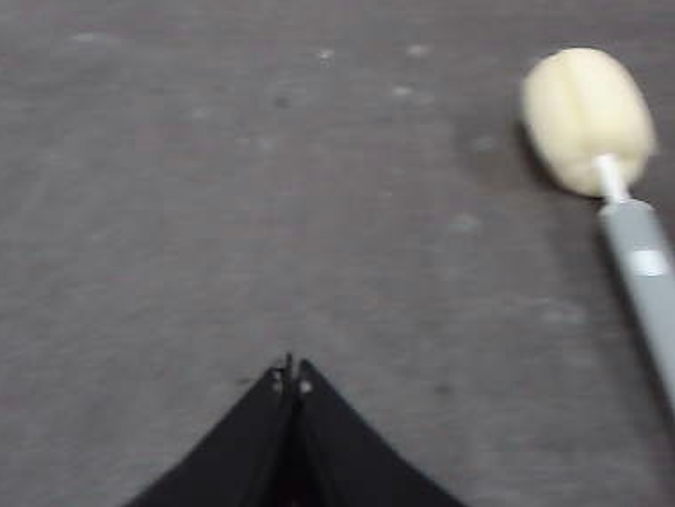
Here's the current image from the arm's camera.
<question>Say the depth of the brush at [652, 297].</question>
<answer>308 millimeters</answer>
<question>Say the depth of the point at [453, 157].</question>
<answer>438 millimeters</answer>
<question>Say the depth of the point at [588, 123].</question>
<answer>382 millimeters</answer>
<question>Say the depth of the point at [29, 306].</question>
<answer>337 millimeters</answer>
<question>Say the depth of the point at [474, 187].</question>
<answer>412 millimeters</answer>
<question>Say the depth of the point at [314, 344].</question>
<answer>315 millimeters</answer>
